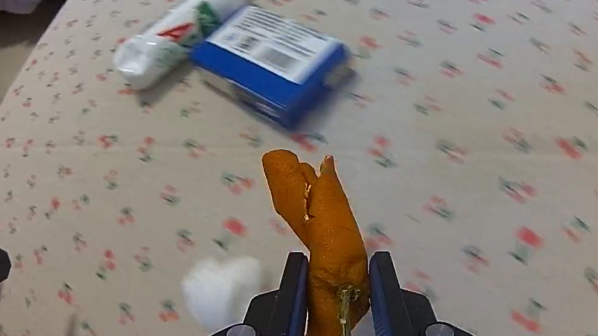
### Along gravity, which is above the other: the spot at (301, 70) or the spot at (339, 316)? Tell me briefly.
The spot at (339, 316) is higher.

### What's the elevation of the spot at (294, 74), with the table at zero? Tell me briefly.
It's 2.2 centimeters up.

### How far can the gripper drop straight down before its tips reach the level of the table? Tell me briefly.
The tips are 4.4 centimeters up.

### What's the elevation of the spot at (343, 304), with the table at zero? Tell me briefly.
Its height is 6.2 centimeters.

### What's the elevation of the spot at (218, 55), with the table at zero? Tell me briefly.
Its height is 2.3 centimeters.

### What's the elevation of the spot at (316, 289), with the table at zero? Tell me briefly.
It's 6.2 centimeters up.

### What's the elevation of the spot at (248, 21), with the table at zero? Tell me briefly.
Its height is 2.3 centimeters.

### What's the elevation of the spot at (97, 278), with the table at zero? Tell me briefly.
Its height is 0.0 centimeters.

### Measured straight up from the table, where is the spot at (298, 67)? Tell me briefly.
Its height is 2.2 centimeters.

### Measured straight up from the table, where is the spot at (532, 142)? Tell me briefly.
It's 0.0 centimeters up.

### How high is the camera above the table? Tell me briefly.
The camera is at 17.6 centimeters.

